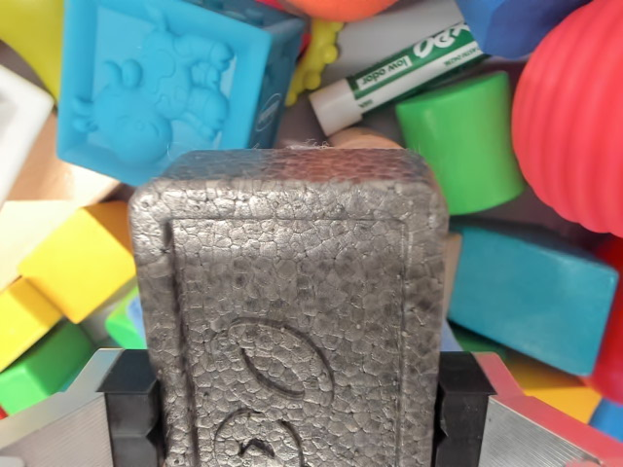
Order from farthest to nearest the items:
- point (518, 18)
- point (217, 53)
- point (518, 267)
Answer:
1. point (518, 267)
2. point (518, 18)
3. point (217, 53)

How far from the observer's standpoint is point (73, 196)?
0.667 feet

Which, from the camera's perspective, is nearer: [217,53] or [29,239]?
[217,53]

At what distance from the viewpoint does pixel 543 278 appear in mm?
190

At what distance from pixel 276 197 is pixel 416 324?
0.03m

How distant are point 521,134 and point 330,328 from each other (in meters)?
0.11

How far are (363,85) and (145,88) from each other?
90 millimetres

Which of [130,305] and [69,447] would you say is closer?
[69,447]

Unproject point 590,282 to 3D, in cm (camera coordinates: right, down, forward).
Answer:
(9.8, 1.7, 17.9)

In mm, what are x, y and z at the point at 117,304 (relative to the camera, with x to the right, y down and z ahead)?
(-96, 33, 238)

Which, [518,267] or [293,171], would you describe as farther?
[518,267]

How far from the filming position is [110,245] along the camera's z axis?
7.77 inches

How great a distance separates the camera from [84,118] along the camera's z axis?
143mm

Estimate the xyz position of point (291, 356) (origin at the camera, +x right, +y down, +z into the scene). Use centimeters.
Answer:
(-0.5, 2.2, 9.1)

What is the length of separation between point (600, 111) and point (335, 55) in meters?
0.10

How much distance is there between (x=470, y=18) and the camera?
166 mm

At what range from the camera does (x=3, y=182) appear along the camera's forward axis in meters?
0.18

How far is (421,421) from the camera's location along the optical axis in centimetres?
9.3

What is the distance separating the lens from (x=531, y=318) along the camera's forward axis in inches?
7.70

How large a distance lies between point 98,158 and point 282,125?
0.09 m

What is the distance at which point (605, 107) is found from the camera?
135 millimetres

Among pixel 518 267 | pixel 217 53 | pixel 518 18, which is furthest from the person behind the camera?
pixel 518 267

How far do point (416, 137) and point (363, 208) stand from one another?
4.73 inches
